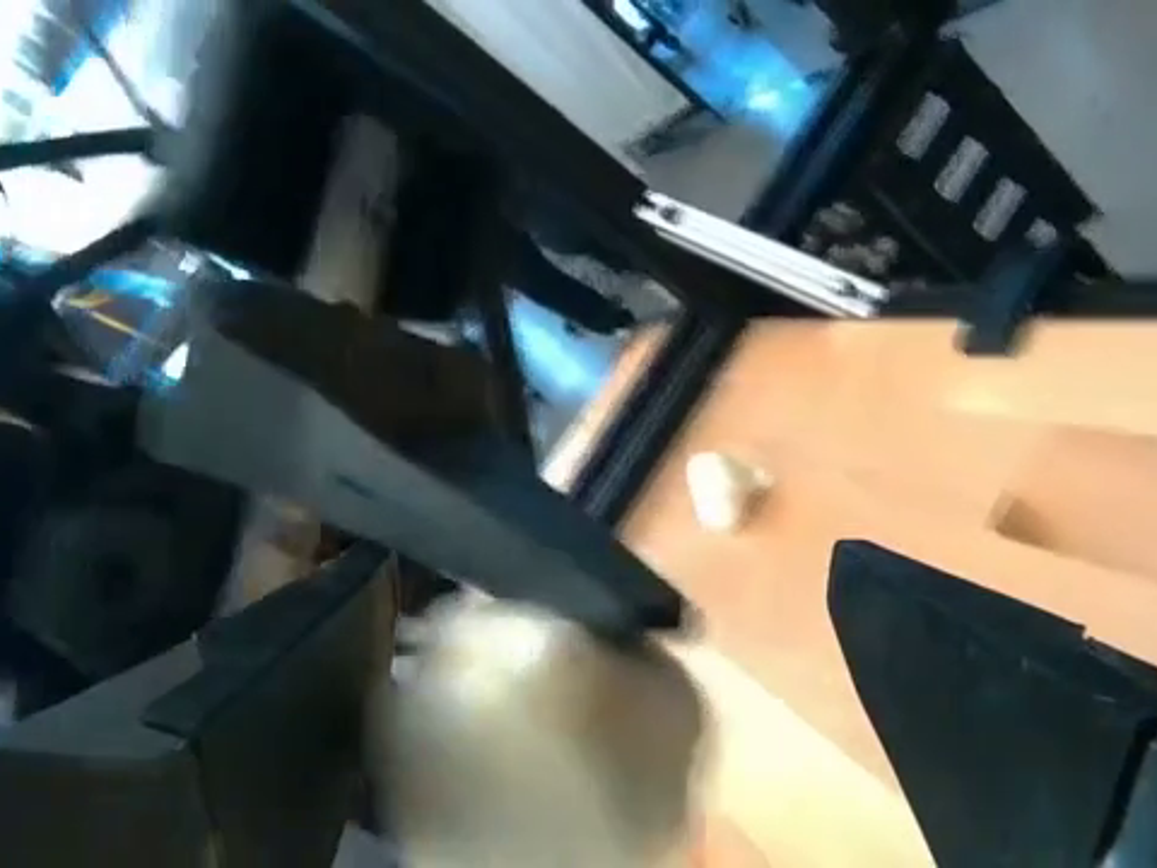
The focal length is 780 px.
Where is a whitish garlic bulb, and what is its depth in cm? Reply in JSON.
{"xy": [538, 726], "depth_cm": 7.6}
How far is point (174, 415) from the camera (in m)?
0.112
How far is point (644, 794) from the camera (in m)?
0.079
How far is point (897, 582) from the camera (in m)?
0.093
